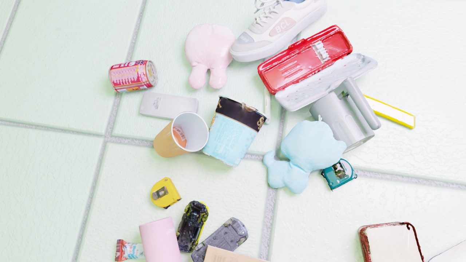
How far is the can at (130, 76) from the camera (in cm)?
77.0
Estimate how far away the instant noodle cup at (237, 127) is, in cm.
67.1
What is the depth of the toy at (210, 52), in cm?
75.1
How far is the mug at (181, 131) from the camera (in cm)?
67.5
